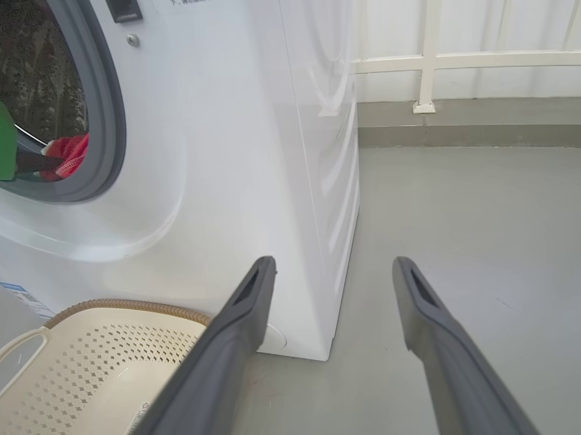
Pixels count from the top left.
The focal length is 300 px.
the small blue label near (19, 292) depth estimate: 22 in
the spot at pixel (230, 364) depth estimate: 3 in
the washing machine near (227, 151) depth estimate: 9 in
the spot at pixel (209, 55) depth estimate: 8 in
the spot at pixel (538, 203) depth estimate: 25 in
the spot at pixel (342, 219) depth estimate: 20 in
